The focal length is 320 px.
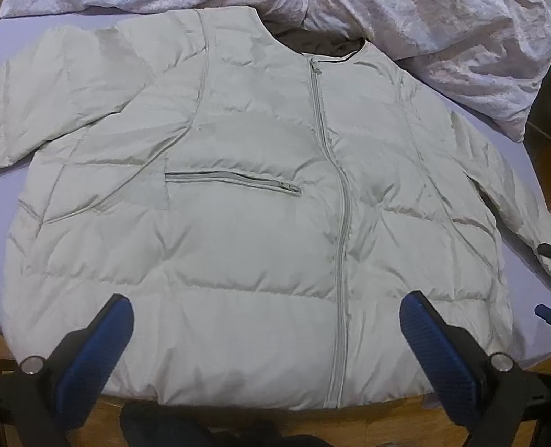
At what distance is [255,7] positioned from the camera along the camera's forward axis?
43.8cm

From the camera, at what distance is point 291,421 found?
87.8cm

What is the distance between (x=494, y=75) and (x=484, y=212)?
1.166 feet

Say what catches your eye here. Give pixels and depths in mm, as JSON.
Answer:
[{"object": "jacket", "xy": [249, 201], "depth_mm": 265}]

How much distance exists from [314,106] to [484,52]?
0.416 m

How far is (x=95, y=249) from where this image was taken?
0.741 feet

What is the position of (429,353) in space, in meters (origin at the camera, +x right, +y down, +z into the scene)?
(0.048, 0.041, 0.087)

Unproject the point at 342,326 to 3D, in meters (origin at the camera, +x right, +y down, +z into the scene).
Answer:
(0.053, 0.083, 0.245)

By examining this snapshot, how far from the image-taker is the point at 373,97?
17.06 inches

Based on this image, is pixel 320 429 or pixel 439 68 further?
pixel 320 429

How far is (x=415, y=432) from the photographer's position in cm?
95.2

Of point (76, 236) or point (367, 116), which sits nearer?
point (76, 236)

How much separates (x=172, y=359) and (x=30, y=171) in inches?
8.92

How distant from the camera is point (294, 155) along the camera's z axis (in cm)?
30.2

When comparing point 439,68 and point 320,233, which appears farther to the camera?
point 439,68

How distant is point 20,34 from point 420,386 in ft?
2.379

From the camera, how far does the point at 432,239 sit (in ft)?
1.089

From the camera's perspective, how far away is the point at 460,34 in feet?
1.438
